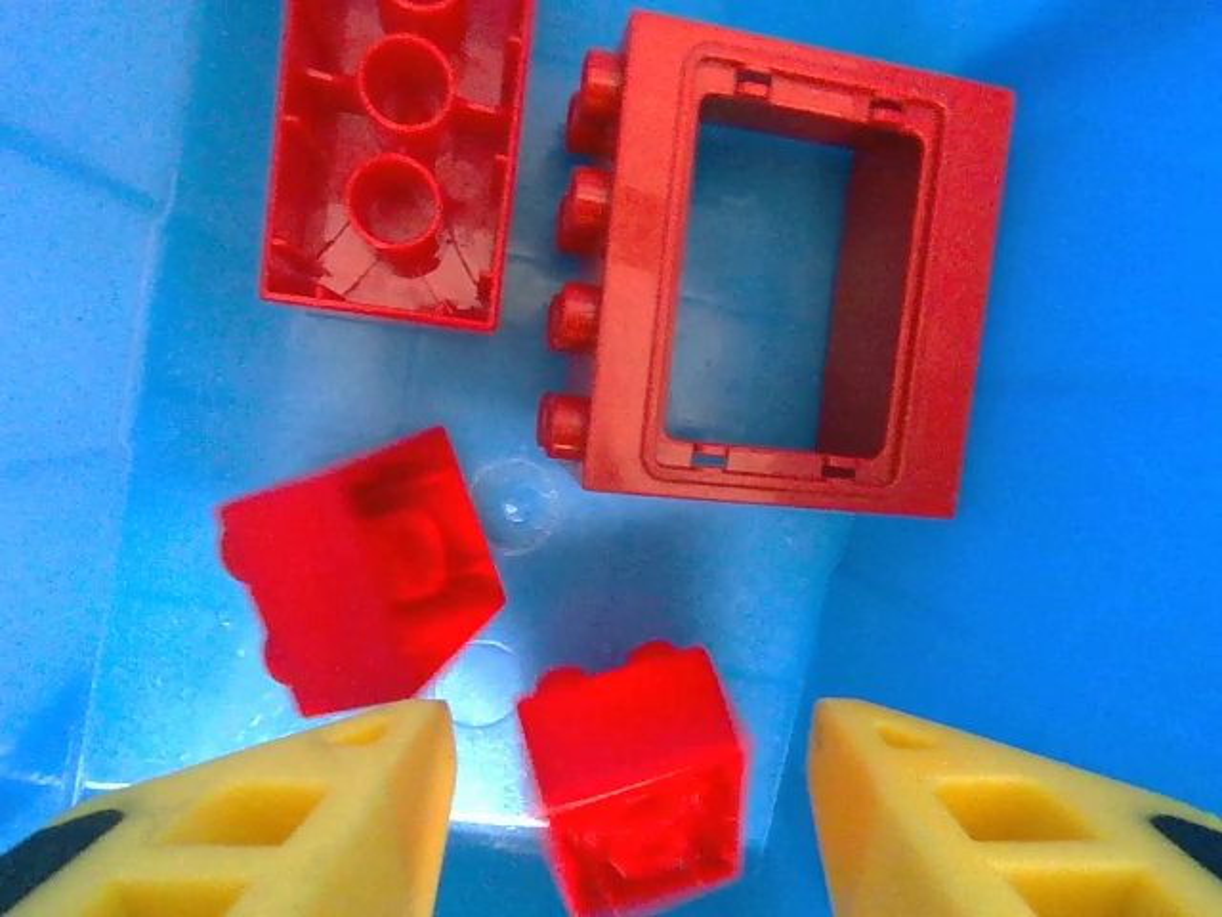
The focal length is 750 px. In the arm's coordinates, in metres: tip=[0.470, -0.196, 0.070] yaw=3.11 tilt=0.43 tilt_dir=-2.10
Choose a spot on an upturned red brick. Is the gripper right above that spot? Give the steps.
Upturned red brick: at (396, 163)
Where the gripper would land: (599, 677)
Error right in the picture ≈ -0.027 m
Error up in the picture ≈ 0.074 m
Picture right, in the arm's axes = (cos(yaw), sin(yaw)) = (cos(3.11), sin(3.11)) = (-1.000, 0.032)
Picture up, in the arm's axes = (-sin(yaw), cos(yaw)) = (-0.032, -1.000)
Move = error right × picture right + error up × picture up = -0.027 × (-1.000, 0.032) + 0.074 × (-0.032, -1.000) = (0.025, -0.075) m
Goal = tip + move = (0.470, -0.196) + (0.025, -0.075) = (0.495, -0.271) m
Length of the move = √(0.025² + (-0.075)²) = 0.079 m
Lined up (within 0.02 m)? 0.079 ≥ 0.02, so no
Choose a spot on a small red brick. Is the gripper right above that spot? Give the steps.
Small red brick: at (640, 793)
Where the gripper would land: (599, 677)
Error right in the picture ≈ 0.004 m
Error up in the picture ≈ -0.014 m
Picture right, in the arm's axes = (cos(yaw), sin(yaw)) = (cos(3.11), sin(3.11)) = (-1.000, 0.032)
Picture up, in the arm's axes = (-sin(yaw), cos(yaw)) = (-0.032, -1.000)
Move = error right × picture right + error up × picture up = 0.004 × (-1.000, 0.032) + (-0.014) × (-0.032, -1.000) = (-0.004, 0.014) m
Goal = tip + move = (0.470, -0.196) + (-0.004, 0.014) = (0.466, -0.182) m
Length of the move = √((-0.004)² + 0.014²) = 0.015 m
Lined up (within 0.02 m)? 0.015 < 0.02, so yes
